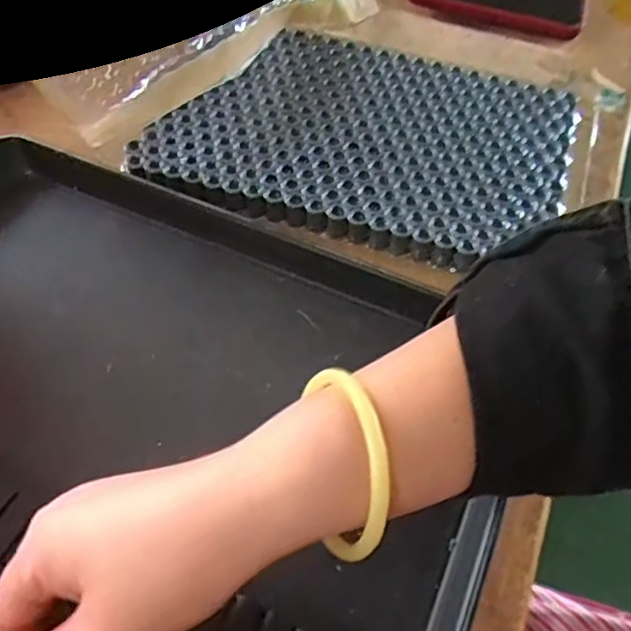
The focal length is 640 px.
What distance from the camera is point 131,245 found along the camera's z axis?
429mm

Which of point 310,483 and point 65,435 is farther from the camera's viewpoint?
point 65,435

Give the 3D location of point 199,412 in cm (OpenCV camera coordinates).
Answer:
(-6.5, 5.4, 36.0)

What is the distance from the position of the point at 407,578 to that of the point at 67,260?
28.6 centimetres

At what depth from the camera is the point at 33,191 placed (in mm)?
445

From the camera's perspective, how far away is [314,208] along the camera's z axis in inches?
16.46

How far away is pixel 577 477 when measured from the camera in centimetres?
24.6

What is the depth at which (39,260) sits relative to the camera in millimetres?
421

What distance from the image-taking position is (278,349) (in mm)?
385

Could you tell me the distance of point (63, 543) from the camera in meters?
0.221

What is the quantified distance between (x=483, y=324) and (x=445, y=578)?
14.7 cm

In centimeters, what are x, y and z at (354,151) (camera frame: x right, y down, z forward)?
(2.7, -11.4, 44.7)

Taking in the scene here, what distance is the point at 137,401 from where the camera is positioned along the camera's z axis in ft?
1.190

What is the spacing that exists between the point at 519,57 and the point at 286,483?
471mm

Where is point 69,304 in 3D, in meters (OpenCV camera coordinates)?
(-0.153, -0.007, 0.401)

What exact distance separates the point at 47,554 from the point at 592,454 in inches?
7.86

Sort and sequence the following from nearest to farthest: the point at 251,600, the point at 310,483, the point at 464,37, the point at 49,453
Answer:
the point at 310,483 < the point at 251,600 < the point at 49,453 < the point at 464,37

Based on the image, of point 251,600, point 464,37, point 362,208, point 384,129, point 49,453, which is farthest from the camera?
point 464,37

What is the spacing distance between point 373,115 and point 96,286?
23.0cm

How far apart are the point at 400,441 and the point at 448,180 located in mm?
259

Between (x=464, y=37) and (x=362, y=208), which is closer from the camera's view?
(x=362, y=208)

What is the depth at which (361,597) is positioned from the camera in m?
0.308

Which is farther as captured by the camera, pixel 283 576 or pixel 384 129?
pixel 384 129
